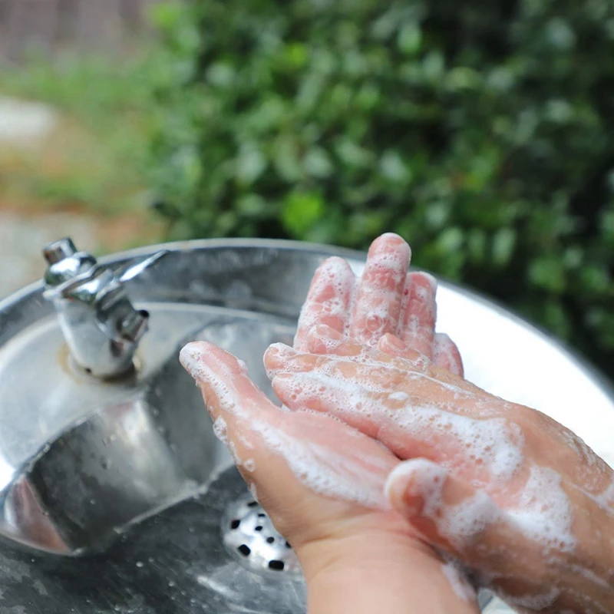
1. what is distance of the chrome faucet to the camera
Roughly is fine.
around 70 cm
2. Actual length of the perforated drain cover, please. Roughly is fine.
around 7 cm
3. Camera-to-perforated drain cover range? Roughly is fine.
around 71 cm
